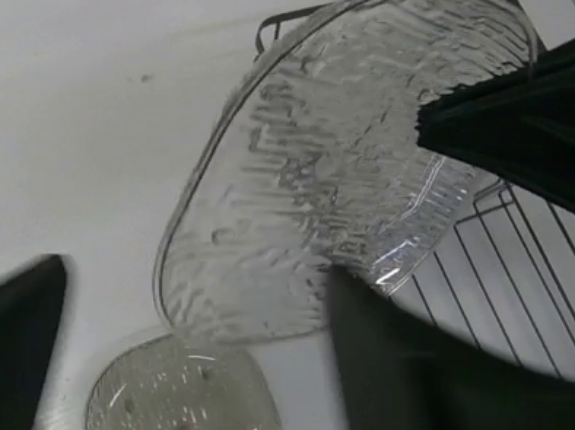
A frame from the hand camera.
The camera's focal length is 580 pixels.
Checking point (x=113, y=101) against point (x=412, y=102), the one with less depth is point (x=412, y=102).
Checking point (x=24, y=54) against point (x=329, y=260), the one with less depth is point (x=329, y=260).
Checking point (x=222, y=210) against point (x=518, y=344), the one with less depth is point (x=222, y=210).
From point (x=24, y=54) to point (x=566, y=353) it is 564 millimetres.
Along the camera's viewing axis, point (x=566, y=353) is 554 millimetres out.
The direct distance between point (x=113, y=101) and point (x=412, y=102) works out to 362 millimetres.
